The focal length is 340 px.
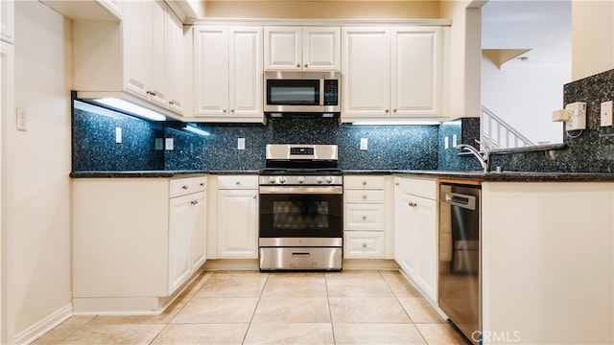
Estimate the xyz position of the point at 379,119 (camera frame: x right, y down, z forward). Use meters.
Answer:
(0.68, -0.50, 3.20)

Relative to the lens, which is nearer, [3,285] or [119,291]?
[3,285]

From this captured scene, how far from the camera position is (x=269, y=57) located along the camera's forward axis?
10.3ft

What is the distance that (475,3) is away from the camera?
9.01 ft

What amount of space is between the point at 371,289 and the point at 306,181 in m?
1.01

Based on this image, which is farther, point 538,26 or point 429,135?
point 538,26

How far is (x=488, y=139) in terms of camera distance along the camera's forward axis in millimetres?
5863

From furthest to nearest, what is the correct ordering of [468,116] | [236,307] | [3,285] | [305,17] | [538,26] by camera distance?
[538,26] → [305,17] → [468,116] → [236,307] → [3,285]

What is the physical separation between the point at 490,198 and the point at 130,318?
203 centimetres

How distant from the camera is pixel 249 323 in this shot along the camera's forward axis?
193cm

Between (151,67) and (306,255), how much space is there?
1.91m

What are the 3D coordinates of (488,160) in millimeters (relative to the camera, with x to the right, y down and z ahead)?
(1311, -86, 2447)

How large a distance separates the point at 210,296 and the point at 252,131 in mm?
1695

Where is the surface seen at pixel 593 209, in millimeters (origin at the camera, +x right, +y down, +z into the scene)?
(1176, 152, 1395)

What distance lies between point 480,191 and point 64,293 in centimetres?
228

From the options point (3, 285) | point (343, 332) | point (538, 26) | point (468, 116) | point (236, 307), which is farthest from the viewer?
point (538, 26)

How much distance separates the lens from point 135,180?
2.02 meters

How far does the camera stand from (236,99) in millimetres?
3150

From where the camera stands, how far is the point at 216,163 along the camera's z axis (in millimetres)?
3453

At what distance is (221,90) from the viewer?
315 cm

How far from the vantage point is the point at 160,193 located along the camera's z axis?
2027mm

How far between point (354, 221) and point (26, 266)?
223cm

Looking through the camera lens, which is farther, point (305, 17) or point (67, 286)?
point (305, 17)
